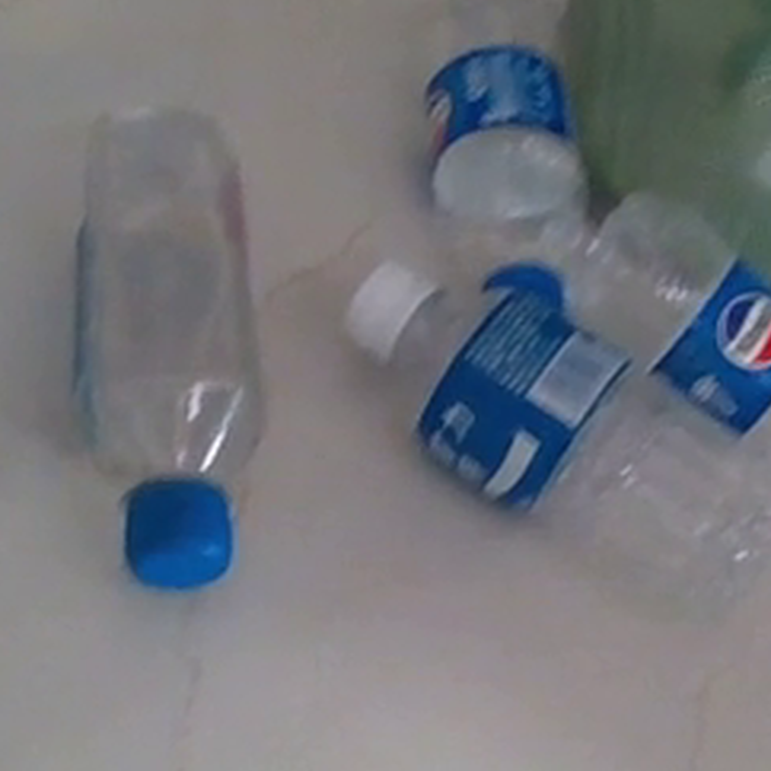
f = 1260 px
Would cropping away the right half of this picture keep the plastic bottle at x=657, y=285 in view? no
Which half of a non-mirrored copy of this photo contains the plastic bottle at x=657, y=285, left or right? right
